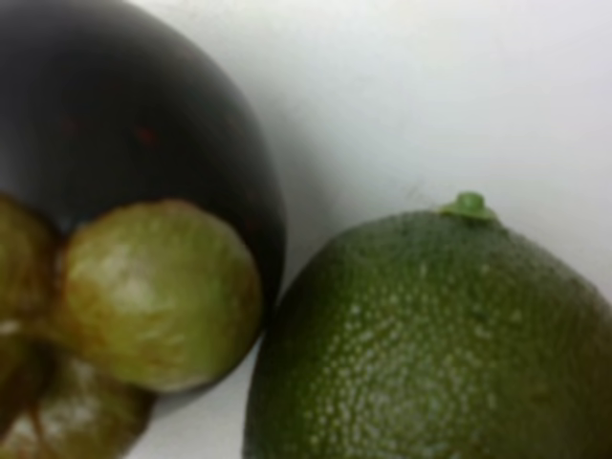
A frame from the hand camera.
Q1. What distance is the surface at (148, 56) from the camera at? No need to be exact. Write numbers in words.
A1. Eight centimetres.

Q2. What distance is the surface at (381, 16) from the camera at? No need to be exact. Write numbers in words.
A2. Eleven centimetres.

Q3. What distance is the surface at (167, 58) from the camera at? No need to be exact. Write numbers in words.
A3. Eight centimetres.

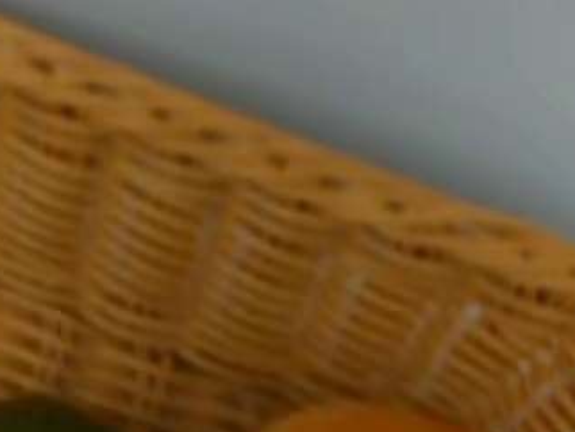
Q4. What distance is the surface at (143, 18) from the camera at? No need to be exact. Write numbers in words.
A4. Twenty-four centimetres.

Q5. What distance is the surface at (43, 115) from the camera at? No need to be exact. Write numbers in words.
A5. Twenty-two centimetres.

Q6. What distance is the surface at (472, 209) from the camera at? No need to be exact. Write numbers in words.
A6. Twenty-four centimetres.

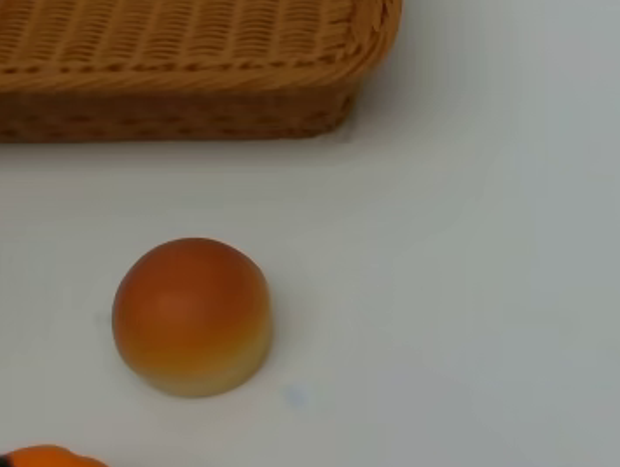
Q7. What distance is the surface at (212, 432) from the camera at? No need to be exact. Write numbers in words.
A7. Forty-four centimetres.

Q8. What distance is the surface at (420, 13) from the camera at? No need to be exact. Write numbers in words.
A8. Sixty-one centimetres.

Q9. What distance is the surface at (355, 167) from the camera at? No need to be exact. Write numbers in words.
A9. Fifty-three centimetres.

